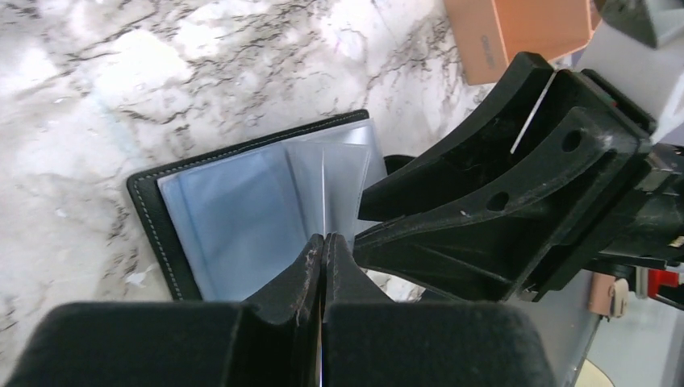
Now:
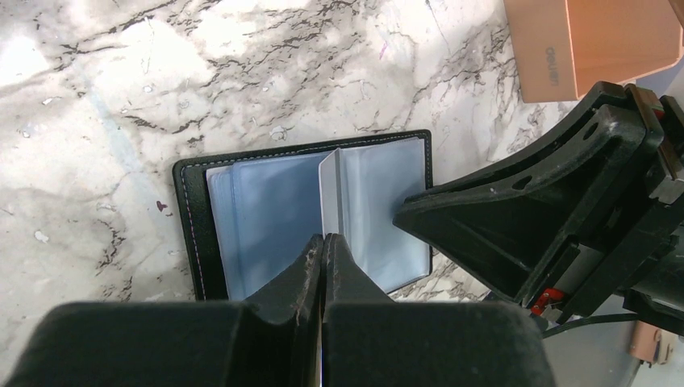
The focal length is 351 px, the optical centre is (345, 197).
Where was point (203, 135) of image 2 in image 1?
[188, 125]
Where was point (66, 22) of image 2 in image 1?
[69, 35]
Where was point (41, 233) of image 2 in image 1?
[61, 210]
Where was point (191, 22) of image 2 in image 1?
[171, 30]
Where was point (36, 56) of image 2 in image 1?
[47, 64]
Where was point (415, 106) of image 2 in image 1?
[370, 92]
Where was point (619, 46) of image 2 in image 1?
[542, 31]
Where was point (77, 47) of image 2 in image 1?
[79, 55]
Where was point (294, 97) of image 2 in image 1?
[262, 89]
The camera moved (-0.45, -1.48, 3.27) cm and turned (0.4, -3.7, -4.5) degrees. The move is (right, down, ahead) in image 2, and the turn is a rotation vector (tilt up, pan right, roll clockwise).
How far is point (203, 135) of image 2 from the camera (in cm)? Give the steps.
In image 1: (188, 125)
Lens distortion: small
Corrected for the turn = (188, 125) rotated by (-0.4, 3.7, 4.5) degrees = (220, 118)
Parallax in x = 220 - 203 = 17 px
Pixels from centre = 220 - 345 = -125 px
Depth = (focal length * move right - pixels from centre * move ahead) / parallax = (351 * (-0.45) - (-125) * 3.27) / 17 = (-157.95 - (-408.75)) / 17 = 250.8 / 17 = 14.8 cm
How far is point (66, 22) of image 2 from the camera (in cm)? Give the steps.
In image 1: (69, 35)
Lens distortion: small
Corrected for the turn = (69, 35) rotated by (-0.4, 3.7, 4.5) degrees = (117, 26)
Parallax in x = 117 - 66 = 51 px
Pixels from centre = 117 - 345 = -228 px
Depth = (focal length * move right - pixels from centre * move ahead) / parallax = (351 * (-0.45) - (-228) * 3.27) / 51 = (-157.95 - (-745.56)) / 51 = 587.61 / 51 = 11.5 cm
